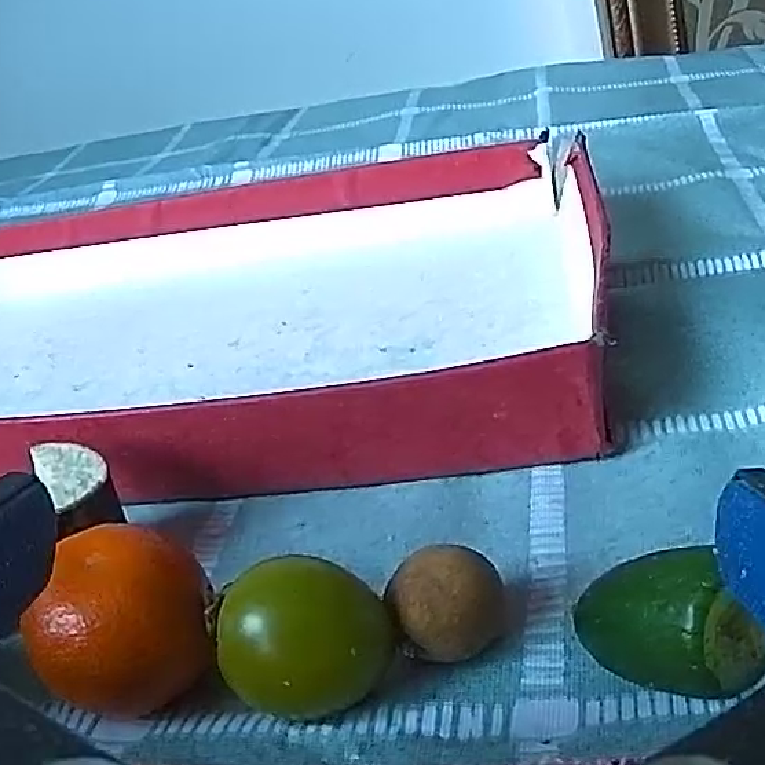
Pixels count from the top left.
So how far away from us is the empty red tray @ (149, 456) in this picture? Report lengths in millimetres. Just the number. 275
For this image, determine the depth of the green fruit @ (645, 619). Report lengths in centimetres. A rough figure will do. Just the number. 18
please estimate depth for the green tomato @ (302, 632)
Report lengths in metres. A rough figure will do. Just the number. 0.19
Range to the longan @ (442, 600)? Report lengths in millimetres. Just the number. 199
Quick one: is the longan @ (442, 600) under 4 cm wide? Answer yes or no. Yes.
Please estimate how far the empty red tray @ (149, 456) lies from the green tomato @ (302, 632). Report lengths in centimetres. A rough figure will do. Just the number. 10
